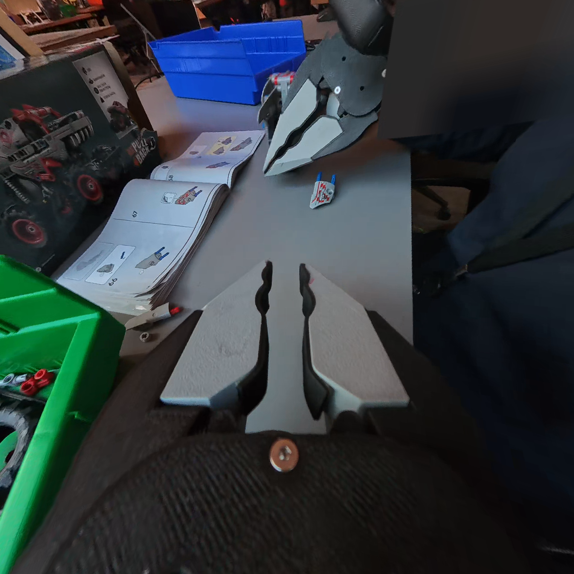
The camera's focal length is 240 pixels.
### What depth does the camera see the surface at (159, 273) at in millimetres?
Roughly 235 mm

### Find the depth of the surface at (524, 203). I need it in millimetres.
Roughly 205 mm

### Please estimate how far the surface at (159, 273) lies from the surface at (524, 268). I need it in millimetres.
Roughly 310 mm

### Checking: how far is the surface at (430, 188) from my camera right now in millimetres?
Roughly 1539 mm

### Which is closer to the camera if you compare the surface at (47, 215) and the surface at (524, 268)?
The surface at (524, 268)

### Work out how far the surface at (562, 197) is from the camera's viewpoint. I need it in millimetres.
Roughly 176 mm

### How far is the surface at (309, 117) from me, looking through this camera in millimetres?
Roughly 253 mm

